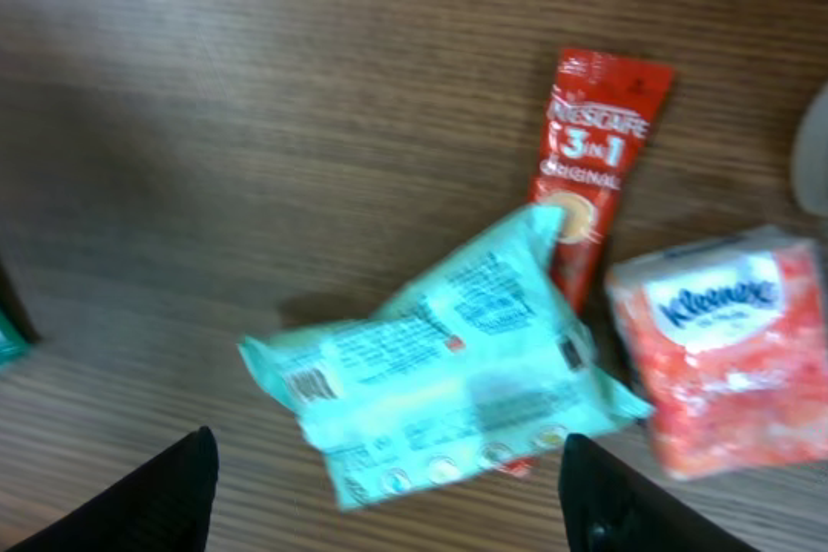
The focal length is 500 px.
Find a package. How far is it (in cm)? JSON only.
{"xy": [721, 313], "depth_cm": 14.8}
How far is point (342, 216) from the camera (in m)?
0.189
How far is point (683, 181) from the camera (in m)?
0.165
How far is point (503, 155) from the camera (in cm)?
17.3
